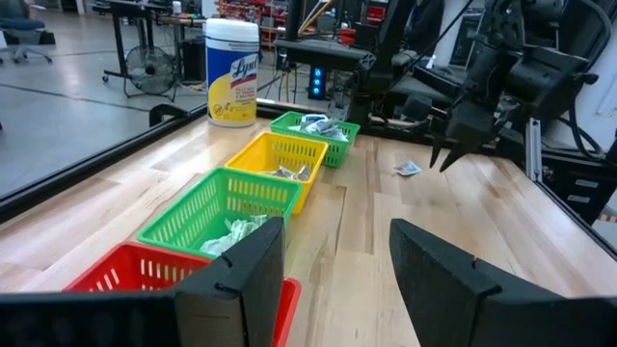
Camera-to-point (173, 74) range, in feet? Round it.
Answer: 11
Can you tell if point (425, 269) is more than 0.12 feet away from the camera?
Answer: Yes
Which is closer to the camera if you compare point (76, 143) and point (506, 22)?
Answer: point (506, 22)
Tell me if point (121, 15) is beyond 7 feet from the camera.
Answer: Yes
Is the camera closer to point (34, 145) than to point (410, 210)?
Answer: No
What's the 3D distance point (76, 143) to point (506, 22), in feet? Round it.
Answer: 8
